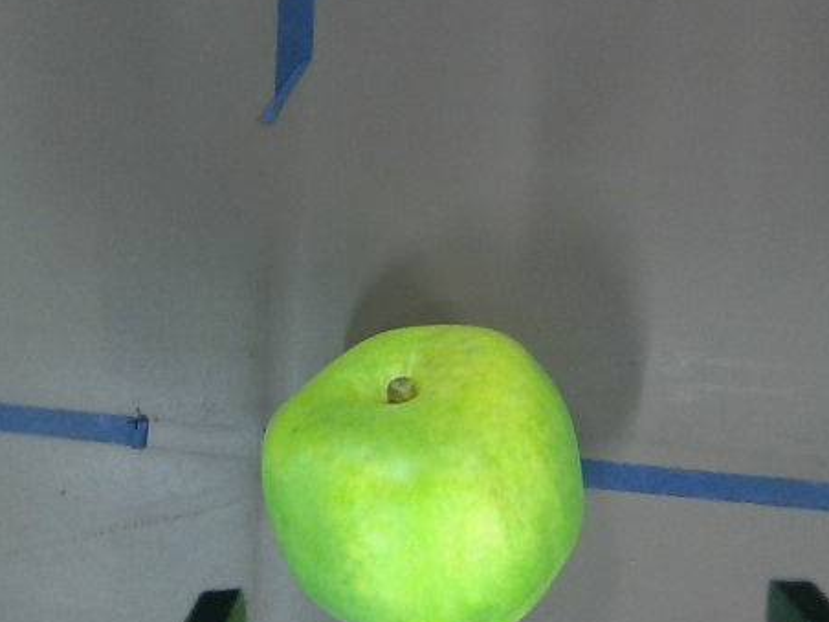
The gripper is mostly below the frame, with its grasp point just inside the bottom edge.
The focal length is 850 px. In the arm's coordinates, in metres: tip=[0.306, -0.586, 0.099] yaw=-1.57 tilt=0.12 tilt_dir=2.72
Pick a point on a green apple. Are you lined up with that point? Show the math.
Green apple: at (424, 498)
Going straight down, the gripper lands at: (497, 498)
Error right in the picture ≈ -0.017 m
Error up in the picture ≈ 0.001 m
Picture right, in the arm's axes = (cos(yaw), sin(yaw)) = (cos(-1.57), sin(-1.57)) = (0.001, -1.000)
Picture up, in the arm's axes = (-sin(yaw), cos(yaw)) = (1.000, 0.001)
Move = error right × picture right + error up × picture up = -0.017 × (0.001, -1.000) + 0.001 × (1.000, 0.001) = (0.001, 0.017) m
Goal = tip + move = (0.306, -0.586) + (0.001, 0.017) = (0.307, -0.569) m
Length of the move = √(0.001² + 0.017²) = 0.017 m
Lined up (within 0.02 m)? 0.017 < 0.02, so yes
